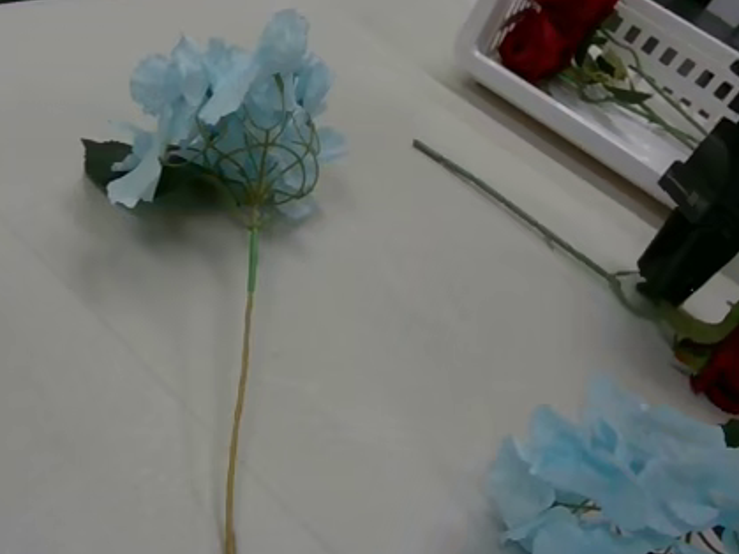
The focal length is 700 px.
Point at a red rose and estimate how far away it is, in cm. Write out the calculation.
Position in the image: (533, 44)
Edge pixels: (510, 27), (560, 71)
Apparent size = √((560 - 510)² + (71 - 27)²) = 67 px
True size ≈ 7.5 cm
Distance = focal length · true size / apparent size = 700 · 7.5 / 67 = 78.4 cm
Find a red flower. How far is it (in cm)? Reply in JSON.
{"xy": [724, 378], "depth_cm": 47.7}
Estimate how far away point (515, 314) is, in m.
0.475
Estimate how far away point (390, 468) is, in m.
0.348
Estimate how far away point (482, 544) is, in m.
0.335
